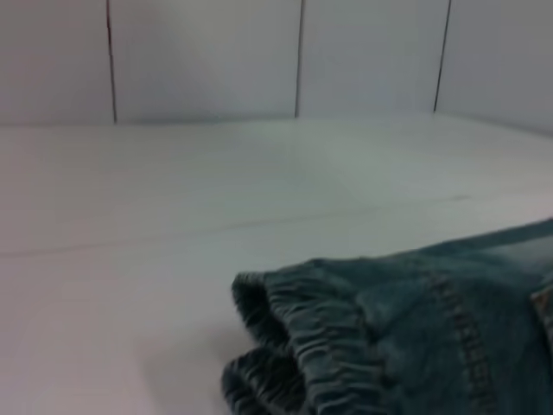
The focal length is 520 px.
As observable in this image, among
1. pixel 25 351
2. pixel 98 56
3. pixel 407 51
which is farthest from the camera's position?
pixel 407 51

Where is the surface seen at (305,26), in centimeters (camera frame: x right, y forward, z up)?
(7.1, 109.1, 37.9)

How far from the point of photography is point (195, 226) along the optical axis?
521 mm

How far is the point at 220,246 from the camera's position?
0.478 m

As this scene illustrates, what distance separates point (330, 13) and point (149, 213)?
0.738 metres

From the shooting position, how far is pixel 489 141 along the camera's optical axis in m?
1.004

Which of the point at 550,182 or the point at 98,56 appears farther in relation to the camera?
the point at 98,56

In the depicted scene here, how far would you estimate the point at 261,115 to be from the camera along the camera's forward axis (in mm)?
1112

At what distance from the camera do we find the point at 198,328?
350 millimetres

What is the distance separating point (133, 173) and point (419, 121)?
73.2 cm

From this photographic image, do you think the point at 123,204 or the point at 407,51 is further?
the point at 407,51

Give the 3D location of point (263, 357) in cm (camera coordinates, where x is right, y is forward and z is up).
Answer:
(-0.4, 28.5, -8.0)

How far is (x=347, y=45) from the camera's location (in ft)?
3.772

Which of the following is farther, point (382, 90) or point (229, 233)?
point (382, 90)

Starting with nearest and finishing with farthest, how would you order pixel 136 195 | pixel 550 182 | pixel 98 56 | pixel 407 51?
pixel 136 195 < pixel 550 182 < pixel 98 56 < pixel 407 51

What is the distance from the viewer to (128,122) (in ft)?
3.265

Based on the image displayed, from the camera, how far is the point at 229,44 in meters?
1.031

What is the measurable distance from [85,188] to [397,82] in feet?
2.799

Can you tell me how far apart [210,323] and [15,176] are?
419 mm

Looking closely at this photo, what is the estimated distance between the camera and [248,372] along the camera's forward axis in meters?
0.279

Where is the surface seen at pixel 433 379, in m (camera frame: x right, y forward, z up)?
(0.075, 0.246, -0.079)

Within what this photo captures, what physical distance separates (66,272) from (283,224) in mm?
215

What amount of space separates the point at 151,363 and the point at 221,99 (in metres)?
0.812
